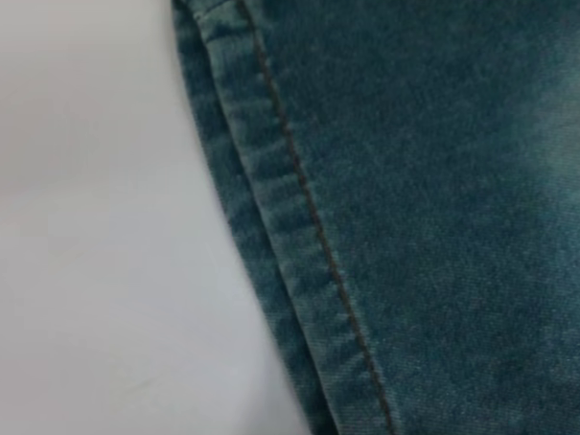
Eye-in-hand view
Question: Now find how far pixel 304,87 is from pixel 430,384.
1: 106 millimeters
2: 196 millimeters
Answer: 1

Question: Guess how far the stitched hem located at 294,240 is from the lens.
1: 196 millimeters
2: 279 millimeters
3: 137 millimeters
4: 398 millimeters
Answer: 1

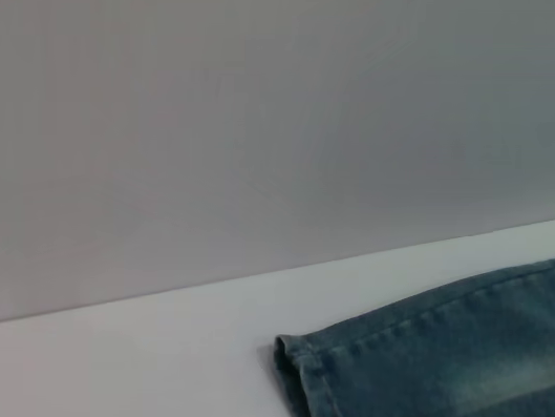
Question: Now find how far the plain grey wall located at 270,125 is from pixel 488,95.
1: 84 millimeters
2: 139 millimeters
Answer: 2

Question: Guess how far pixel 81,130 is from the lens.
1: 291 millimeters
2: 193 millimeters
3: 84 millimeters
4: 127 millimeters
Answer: 1

